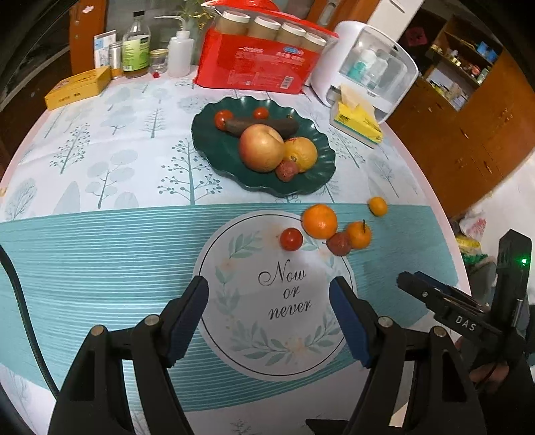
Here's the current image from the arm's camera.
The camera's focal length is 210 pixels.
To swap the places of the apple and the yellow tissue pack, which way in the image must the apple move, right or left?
Right.
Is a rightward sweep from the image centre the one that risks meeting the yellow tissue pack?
Yes.
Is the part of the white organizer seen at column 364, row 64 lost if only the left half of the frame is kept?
Yes.
